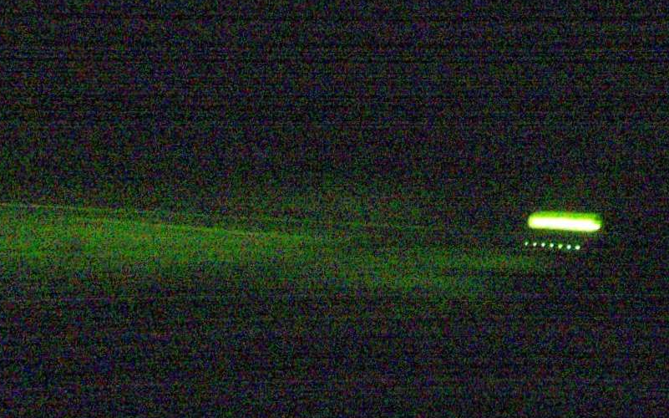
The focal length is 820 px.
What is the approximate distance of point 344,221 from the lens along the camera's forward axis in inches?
596

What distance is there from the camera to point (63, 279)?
31.5ft

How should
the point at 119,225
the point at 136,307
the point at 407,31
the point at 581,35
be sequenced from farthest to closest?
the point at 407,31 → the point at 581,35 → the point at 119,225 → the point at 136,307

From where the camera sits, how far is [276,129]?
23.6 meters

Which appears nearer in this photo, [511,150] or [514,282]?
[514,282]

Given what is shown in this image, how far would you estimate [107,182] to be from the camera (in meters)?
22.5

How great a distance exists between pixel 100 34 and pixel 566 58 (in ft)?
65.2

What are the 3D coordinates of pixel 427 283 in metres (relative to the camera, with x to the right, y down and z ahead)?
(0.97, 0.74, 8.53)

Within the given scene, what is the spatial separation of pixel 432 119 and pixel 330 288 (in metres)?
13.2

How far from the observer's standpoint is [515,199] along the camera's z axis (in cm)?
1485

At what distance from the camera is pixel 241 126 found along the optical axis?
26.1 meters

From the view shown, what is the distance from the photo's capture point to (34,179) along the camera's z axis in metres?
24.5

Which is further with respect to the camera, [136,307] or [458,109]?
[458,109]

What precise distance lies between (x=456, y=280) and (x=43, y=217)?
1053cm

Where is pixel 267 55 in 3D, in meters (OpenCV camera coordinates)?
(-2.21, -5.06, 28.57)

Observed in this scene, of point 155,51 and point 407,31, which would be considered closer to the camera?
point 407,31

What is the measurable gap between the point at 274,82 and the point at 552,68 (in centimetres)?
878

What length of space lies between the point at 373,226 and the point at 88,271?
5482mm

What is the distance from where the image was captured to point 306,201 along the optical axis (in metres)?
17.8

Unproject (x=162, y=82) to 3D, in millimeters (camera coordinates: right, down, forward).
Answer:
(-6394, -4673, 32546)

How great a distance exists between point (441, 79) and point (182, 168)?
22.9 ft

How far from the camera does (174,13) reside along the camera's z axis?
107 ft

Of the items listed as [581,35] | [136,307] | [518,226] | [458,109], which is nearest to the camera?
[136,307]
